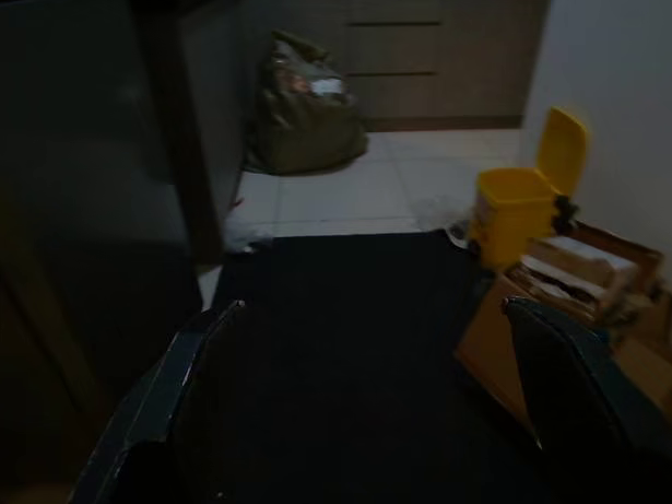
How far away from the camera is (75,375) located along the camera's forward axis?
733 millimetres

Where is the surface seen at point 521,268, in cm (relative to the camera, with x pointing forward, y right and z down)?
(90.5, 37.7, 3.3)

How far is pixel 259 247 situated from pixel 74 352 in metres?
0.790

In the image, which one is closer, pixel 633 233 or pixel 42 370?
pixel 42 370

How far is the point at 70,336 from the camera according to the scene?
68.1 centimetres

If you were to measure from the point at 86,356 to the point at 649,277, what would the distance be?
1.008 meters

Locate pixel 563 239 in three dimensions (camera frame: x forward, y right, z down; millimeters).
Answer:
(922, 470, -25)

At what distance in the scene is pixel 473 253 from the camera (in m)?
1.397

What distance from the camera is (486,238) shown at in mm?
1303

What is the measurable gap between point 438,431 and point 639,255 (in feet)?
1.754

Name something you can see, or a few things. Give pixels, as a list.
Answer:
- tiled floor (352, 194)
- green bag (302, 107)

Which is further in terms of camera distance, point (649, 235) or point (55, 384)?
point (649, 235)

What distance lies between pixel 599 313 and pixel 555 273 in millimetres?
102

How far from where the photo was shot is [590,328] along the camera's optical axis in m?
0.810

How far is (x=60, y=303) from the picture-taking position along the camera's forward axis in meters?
0.646

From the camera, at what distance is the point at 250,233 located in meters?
1.474

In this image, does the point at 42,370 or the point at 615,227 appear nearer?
the point at 42,370

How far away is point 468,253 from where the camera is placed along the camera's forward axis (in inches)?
55.49
